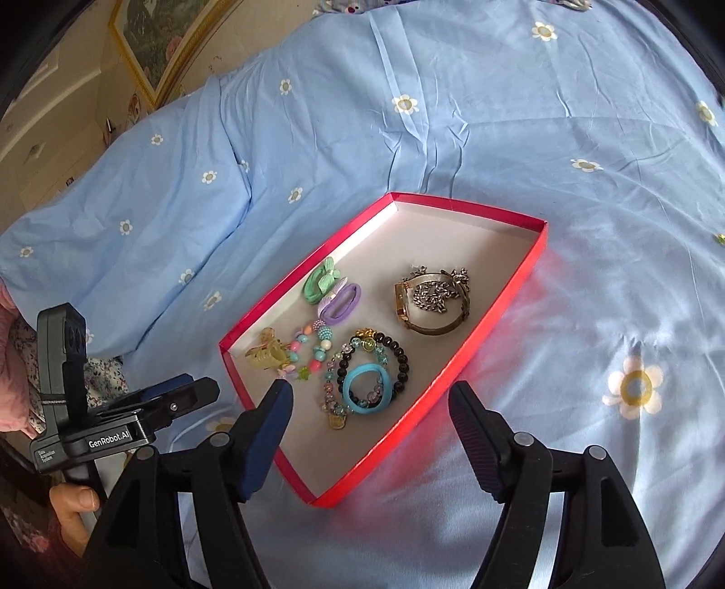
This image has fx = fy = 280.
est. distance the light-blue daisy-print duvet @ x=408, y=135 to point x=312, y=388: 445 mm
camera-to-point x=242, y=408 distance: 230 mm
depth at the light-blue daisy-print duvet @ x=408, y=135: 425 mm
